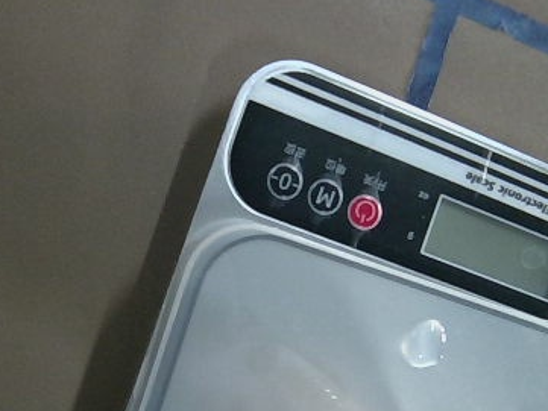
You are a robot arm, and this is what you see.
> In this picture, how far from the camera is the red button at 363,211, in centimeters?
I'd say 23.7 centimeters.
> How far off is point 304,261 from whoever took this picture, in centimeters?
Estimated at 21.8 centimeters.
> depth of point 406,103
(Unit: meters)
0.263 meters from the camera.
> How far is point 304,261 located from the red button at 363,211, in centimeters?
I'd say 3.1 centimeters.
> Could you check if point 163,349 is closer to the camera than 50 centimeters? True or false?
True
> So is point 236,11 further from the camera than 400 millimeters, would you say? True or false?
False
